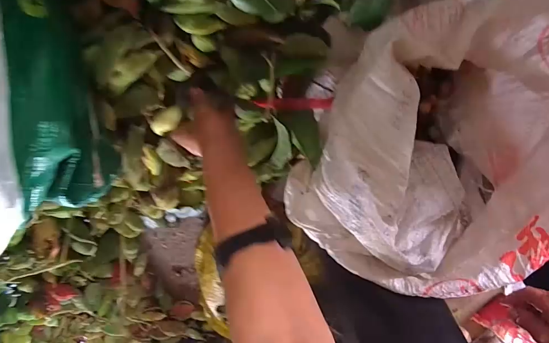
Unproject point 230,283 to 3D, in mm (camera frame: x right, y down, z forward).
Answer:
(-35, 84, 250)

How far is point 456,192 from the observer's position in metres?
0.351

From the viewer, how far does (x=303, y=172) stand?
1.437 feet

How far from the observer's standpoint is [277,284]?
0.256m

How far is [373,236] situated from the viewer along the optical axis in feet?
1.028

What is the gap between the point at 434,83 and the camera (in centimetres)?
40.6

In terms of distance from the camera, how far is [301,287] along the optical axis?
0.264 m

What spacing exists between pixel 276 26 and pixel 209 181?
0.614ft

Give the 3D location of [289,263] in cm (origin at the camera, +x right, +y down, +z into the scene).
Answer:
(1.1, 7.6, 27.7)

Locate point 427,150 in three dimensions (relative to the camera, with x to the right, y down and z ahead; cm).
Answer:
(17.3, -2.9, 36.5)

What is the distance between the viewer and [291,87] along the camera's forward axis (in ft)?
1.451

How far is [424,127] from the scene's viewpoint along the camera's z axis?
1.455ft

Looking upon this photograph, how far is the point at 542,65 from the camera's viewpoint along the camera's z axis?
10.50 inches

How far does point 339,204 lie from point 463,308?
1.148 metres
